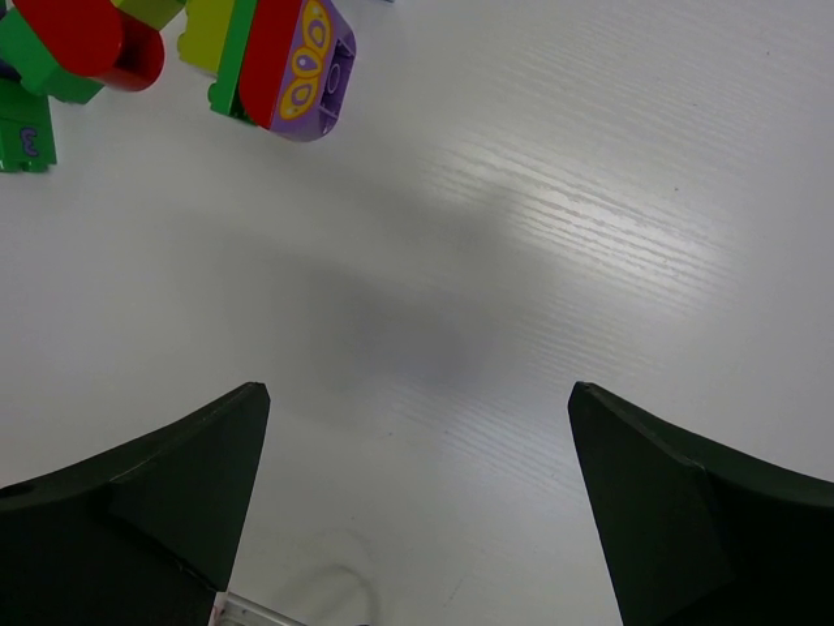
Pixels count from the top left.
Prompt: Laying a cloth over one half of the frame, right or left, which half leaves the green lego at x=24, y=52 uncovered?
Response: Right

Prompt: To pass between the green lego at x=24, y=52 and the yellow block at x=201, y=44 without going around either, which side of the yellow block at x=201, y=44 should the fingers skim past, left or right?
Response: Left

